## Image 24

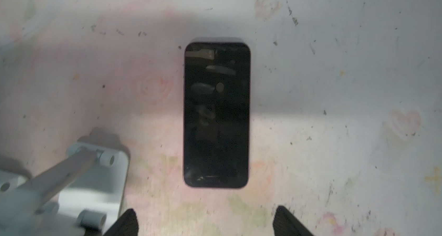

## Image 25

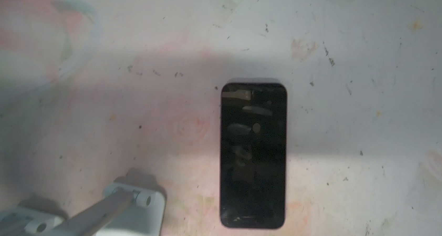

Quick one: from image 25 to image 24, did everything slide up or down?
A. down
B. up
B. up
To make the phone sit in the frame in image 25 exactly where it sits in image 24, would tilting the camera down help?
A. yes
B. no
A. yes
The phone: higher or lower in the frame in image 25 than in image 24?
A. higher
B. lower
B. lower
